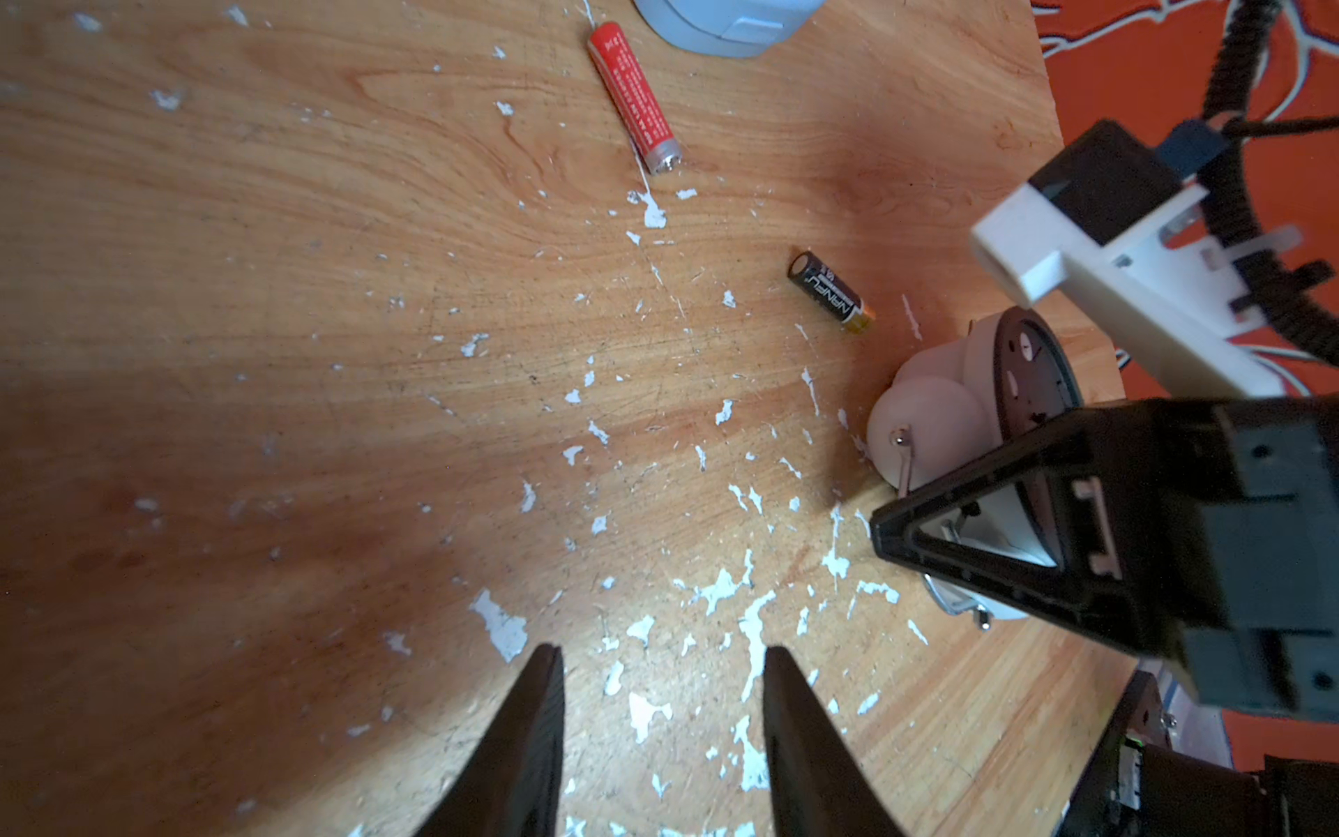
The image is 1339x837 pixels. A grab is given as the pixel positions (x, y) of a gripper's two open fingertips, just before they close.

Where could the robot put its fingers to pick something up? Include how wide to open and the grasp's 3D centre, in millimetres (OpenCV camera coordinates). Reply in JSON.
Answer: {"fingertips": [[803, 349], [845, 257]], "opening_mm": 61, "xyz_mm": [70, -46, 223]}

